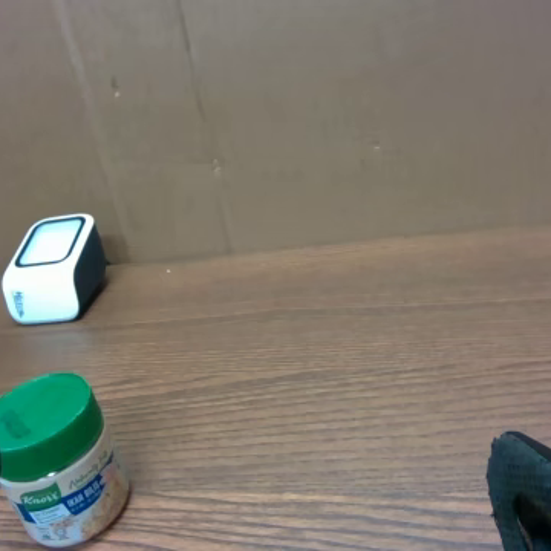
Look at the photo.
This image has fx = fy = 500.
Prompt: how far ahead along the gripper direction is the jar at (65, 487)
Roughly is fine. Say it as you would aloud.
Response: Thirteen centimetres

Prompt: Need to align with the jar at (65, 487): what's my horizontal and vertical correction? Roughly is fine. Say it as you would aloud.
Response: Eleven centimetres to the left, fifteen centimetres down

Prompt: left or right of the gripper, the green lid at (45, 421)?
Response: Left

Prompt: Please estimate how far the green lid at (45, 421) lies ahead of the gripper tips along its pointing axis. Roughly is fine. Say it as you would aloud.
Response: Fifteen centimetres

